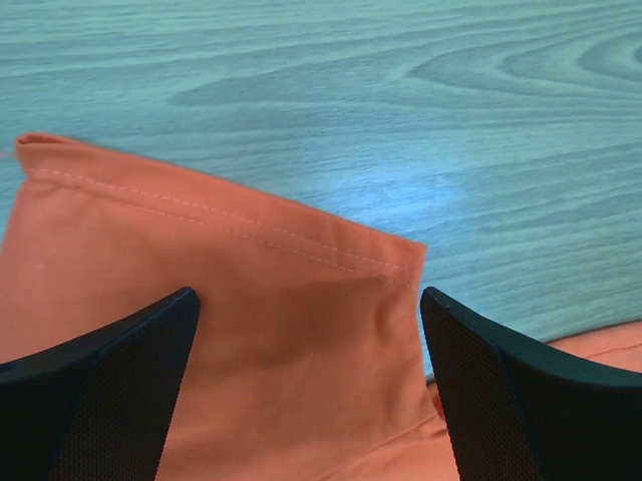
What's the length of the vector from the surface at <535, 113> to the surface at <249, 32>?
A. 8 cm
B. 14 cm
B. 14 cm
Range to the surface at <396, 338>?
A. 48 cm
B. 24 cm
C. 34 cm
D. 17 cm
D. 17 cm
Which is nearest the camera out of the surface at <366, 50> and the surface at <75, 118>?
A. the surface at <75, 118>
B. the surface at <366, 50>
A. the surface at <75, 118>
which is deeper the surface at <565, 35> or the surface at <249, 32>
A. the surface at <249, 32>
B. the surface at <565, 35>
B. the surface at <565, 35>
What is the distance between the surface at <396, 338> and the surface at <516, 62>, measured point to point?
A. 79 cm
B. 14 cm
C. 44 cm
D. 25 cm
B. 14 cm
Depth estimate for the surface at <516, 62>, please.
A. 27 cm
B. 18 cm
C. 12 cm
B. 18 cm
